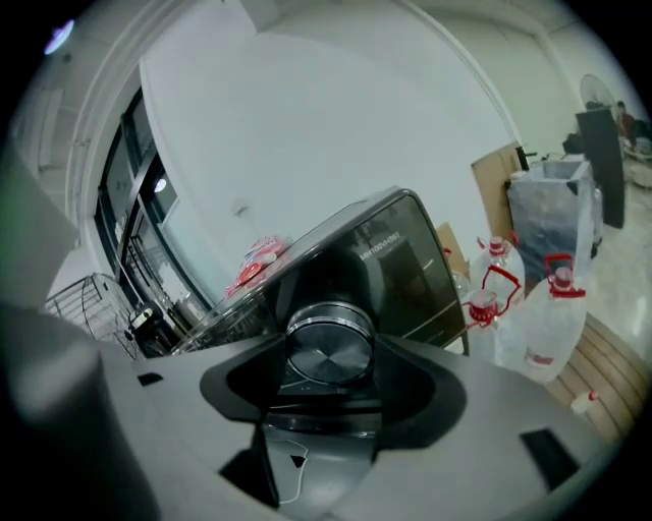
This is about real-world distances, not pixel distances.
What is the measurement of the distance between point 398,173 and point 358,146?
10.26 inches

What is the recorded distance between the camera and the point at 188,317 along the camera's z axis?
1560 millimetres

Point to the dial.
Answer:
(329,349)

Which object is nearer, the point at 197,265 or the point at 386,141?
the point at 386,141

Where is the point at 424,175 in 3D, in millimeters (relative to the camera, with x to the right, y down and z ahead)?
(529, -474, 709)

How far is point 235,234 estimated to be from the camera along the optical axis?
89.9cm

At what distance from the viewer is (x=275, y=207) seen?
829mm

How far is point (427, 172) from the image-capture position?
70.1cm

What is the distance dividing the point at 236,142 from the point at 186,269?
1.560m

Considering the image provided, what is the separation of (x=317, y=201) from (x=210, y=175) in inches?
29.05

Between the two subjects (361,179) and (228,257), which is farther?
(228,257)

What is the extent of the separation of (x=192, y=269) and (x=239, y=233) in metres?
1.171

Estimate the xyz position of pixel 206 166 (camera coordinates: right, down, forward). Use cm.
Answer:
(-79.6, -61.7, 75.2)

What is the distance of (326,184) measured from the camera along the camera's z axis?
0.771m

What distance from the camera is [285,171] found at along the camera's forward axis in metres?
0.758

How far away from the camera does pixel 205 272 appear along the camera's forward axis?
1.424m

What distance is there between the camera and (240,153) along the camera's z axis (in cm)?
72.6

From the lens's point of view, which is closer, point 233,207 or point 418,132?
point 418,132
